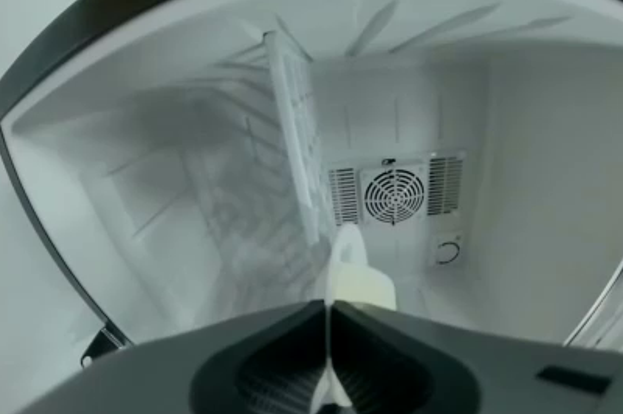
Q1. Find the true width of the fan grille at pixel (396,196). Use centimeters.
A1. 8.0

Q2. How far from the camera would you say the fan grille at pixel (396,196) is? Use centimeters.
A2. 29.9

